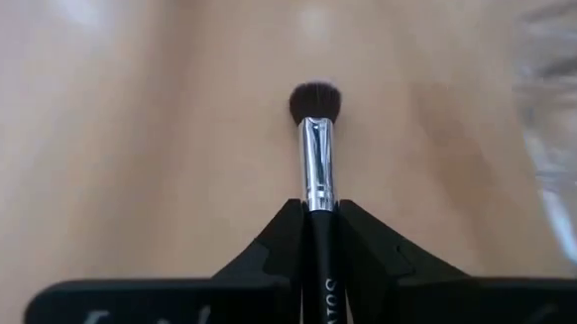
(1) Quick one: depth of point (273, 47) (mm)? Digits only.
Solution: 176
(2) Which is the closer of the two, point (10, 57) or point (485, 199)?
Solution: point (485, 199)
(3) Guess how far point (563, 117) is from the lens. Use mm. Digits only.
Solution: 156
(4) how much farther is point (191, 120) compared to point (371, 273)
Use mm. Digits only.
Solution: 72
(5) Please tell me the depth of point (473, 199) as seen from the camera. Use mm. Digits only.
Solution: 128
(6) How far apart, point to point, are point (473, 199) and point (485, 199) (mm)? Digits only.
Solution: 5
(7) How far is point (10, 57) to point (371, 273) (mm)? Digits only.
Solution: 196
